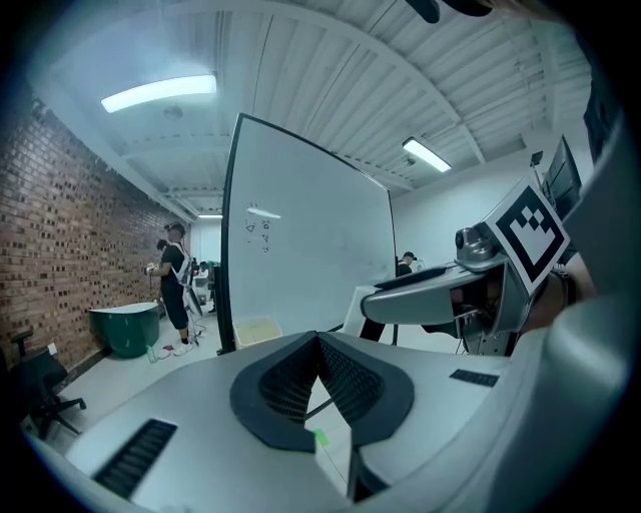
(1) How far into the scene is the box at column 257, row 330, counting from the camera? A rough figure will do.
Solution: 39 centimeters
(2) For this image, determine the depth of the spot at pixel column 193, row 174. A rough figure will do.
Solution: 238 centimeters
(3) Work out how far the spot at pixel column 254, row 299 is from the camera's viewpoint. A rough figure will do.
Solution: 44 centimeters
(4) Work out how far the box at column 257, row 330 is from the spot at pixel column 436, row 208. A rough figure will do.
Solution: 417 centimeters
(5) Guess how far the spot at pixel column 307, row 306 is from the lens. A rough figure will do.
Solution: 57 centimeters
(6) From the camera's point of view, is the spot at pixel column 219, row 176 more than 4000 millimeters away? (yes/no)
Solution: no
